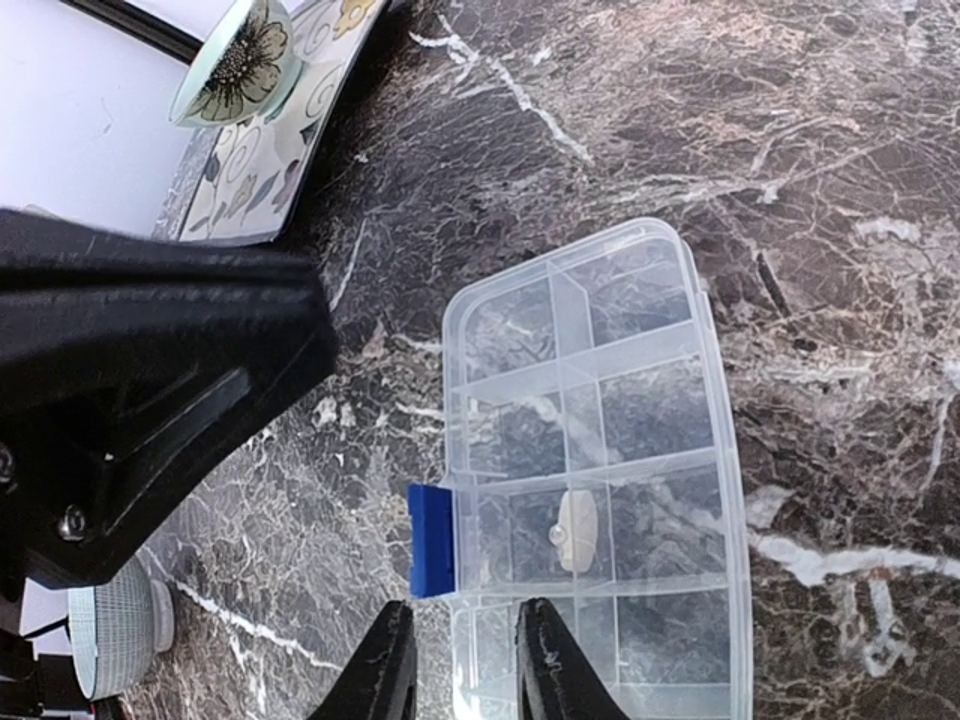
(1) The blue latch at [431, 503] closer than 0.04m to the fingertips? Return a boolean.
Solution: True
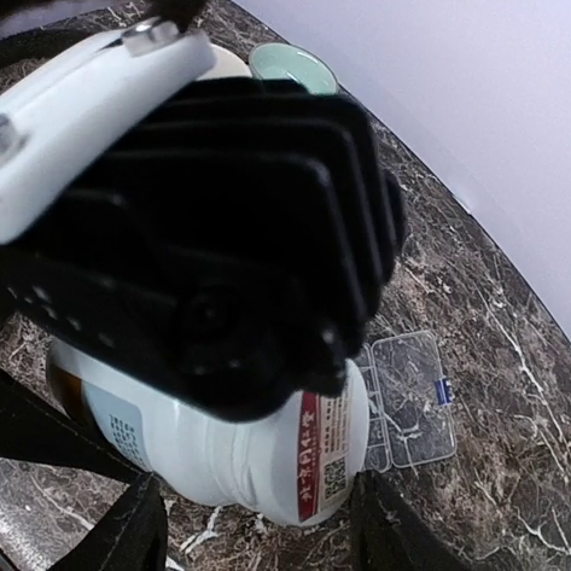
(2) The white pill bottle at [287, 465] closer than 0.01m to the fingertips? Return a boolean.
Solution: False
